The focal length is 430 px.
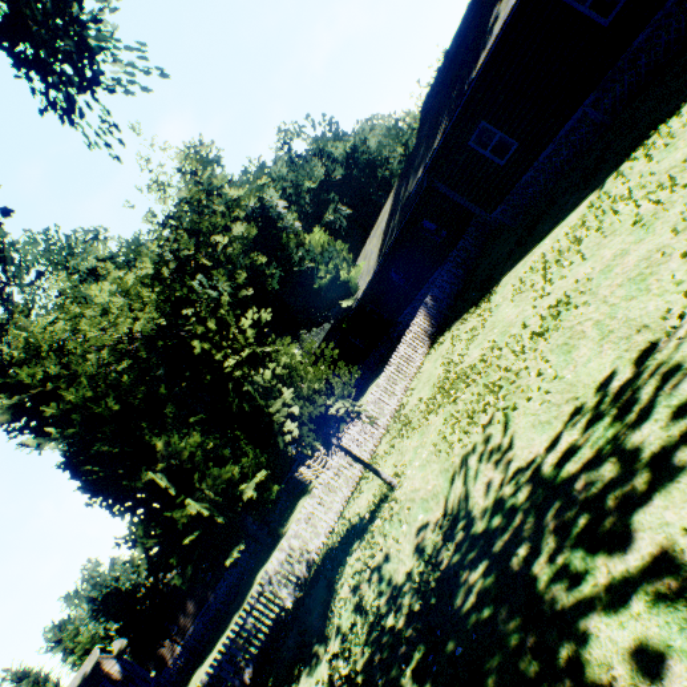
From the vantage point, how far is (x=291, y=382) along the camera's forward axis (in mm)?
10293

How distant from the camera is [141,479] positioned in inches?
1044

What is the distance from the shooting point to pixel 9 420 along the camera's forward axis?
2494cm

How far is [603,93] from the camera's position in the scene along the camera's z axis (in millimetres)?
13448

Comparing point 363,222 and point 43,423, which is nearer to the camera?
point 43,423

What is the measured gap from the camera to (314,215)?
40329mm

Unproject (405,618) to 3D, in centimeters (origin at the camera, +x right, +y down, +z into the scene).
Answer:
(101, 447, 696)

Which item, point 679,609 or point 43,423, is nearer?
point 679,609

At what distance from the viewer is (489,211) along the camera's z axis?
18.2 meters

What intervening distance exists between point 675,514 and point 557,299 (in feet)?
18.7

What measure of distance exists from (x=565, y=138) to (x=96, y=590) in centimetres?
9924

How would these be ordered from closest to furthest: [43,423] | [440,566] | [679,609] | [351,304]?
[679,609] < [440,566] < [43,423] < [351,304]

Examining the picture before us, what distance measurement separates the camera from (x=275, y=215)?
114 ft

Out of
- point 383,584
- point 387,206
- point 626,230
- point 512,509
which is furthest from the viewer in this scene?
point 387,206

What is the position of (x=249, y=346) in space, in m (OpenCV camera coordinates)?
(-2.38, 0.06, 10.61)

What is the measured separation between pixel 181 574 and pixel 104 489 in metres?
7.19

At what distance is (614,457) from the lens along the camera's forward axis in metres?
4.64

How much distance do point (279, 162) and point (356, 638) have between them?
125 feet

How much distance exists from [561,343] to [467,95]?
1062 cm

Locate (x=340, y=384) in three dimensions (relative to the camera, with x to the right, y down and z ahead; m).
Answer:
(-0.09, 1.04, 10.89)

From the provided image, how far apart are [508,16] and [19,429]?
31.9 m

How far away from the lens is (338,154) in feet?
140

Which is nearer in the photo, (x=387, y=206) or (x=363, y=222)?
(x=387, y=206)
